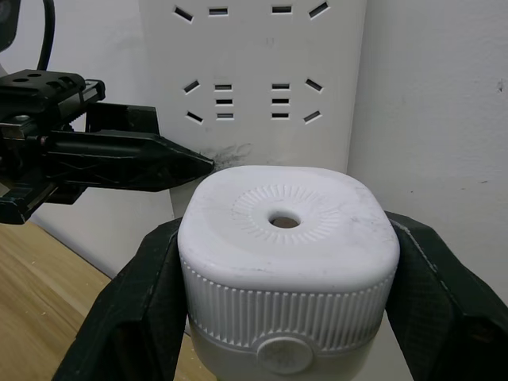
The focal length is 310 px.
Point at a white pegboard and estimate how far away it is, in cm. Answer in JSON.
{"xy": [252, 48], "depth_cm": 11.7}
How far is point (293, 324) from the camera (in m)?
0.066
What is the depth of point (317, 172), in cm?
10.7
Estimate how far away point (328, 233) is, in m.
0.075
